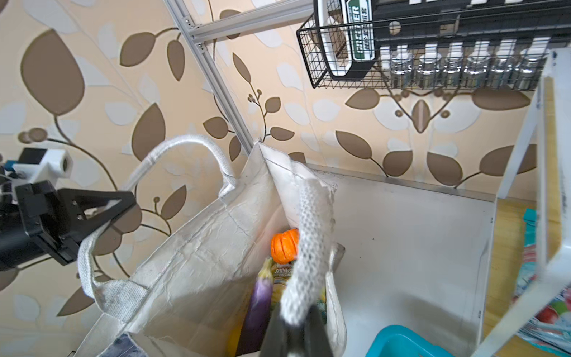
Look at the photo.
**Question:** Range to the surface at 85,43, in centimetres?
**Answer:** 55.4 centimetres

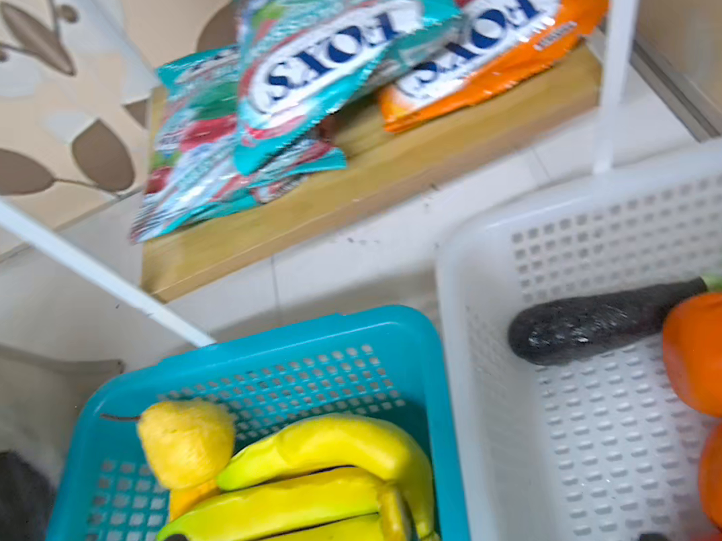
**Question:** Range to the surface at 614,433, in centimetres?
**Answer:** 28.1 centimetres

